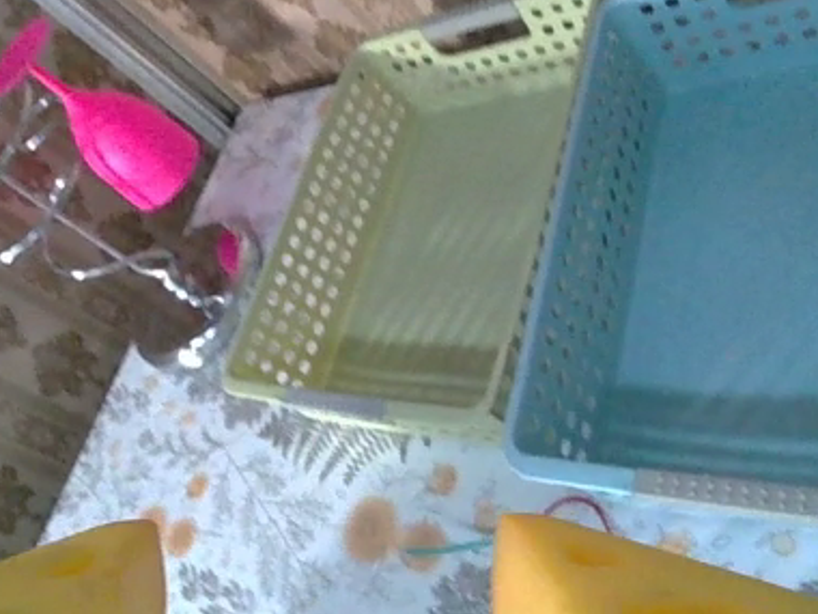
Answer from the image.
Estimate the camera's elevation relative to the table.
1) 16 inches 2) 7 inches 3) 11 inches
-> 1) 16 inches
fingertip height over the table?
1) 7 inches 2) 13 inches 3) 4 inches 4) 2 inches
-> 2) 13 inches
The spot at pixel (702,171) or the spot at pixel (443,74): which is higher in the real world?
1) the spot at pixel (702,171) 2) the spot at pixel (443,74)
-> 2) the spot at pixel (443,74)
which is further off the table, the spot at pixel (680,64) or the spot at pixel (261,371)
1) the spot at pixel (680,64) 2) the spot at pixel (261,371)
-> 2) the spot at pixel (261,371)
